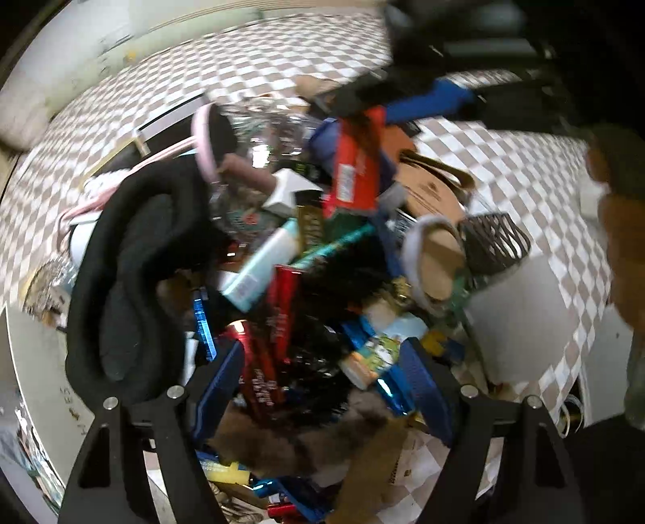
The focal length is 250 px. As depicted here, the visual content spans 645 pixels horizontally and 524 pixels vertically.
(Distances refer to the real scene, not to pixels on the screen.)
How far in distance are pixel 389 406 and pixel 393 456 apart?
62 mm

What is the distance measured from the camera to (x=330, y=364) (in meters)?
0.151

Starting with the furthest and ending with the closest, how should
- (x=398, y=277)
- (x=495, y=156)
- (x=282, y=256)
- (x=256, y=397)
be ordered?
1. (x=495, y=156)
2. (x=282, y=256)
3. (x=398, y=277)
4. (x=256, y=397)

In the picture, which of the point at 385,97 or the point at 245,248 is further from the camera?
the point at 245,248

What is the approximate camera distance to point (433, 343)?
0.611 ft

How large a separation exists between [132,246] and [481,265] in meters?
0.288

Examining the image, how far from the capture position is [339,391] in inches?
5.75

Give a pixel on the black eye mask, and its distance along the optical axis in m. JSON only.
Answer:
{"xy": [133, 274], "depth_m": 0.120}

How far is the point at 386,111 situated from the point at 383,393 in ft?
0.555

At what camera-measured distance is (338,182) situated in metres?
0.121

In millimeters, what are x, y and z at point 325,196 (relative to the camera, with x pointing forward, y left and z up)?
(187, -4, 63)

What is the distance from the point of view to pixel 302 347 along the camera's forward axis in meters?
0.156

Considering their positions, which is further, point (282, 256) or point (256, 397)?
point (282, 256)

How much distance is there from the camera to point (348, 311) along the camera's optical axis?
173mm

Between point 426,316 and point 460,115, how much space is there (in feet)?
0.476

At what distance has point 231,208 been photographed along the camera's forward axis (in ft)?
0.566

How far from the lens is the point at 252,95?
33.0 centimetres

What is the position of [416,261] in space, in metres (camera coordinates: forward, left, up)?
(0.174, -0.071, 0.011)
